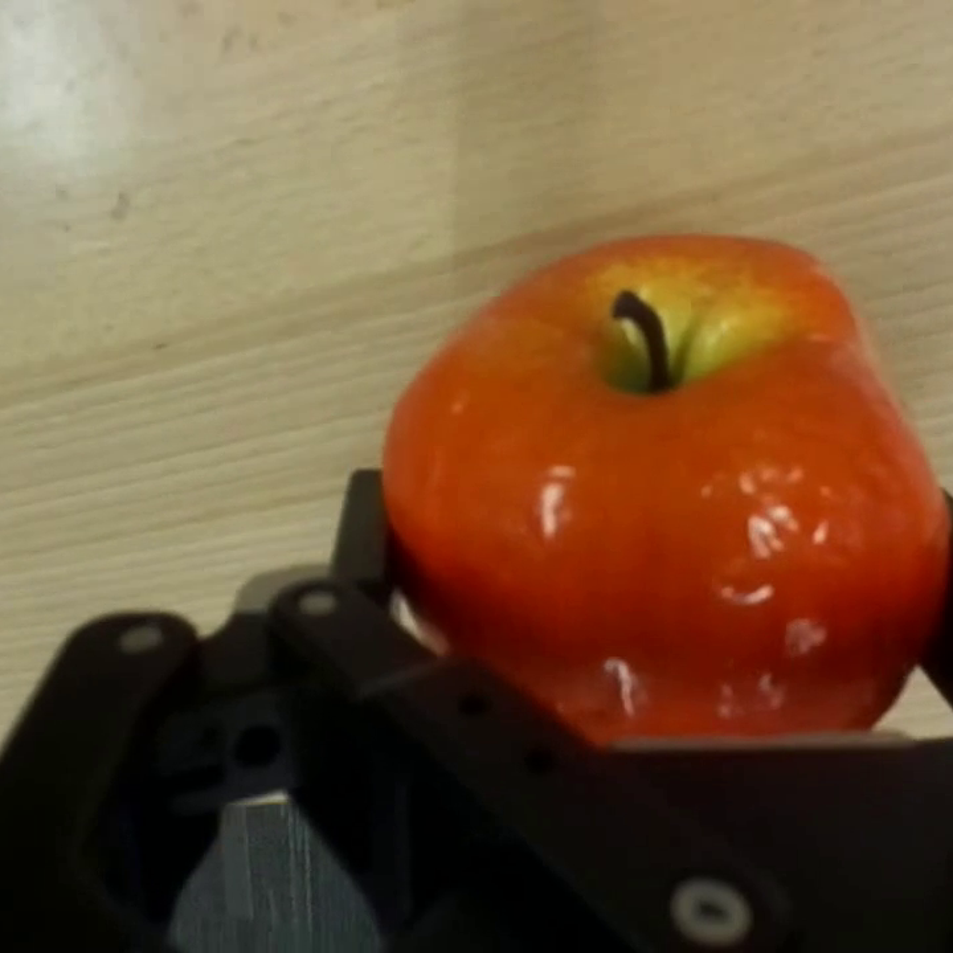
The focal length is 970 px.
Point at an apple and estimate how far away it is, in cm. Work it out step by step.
Location: (665, 500)
Opposite edges: (385, 503), (931, 474)
Apparent span = sqrt((931 - 385)^2 + (503 - 474)^2) = 547 px
Physical span: about 7.5 cm
Depth = focal length * physical span / apparent span = 970 * 7.5 / 547 = 13.3 cm
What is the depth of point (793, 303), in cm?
13.8
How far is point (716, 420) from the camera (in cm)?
12.5
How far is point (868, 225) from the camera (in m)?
0.172
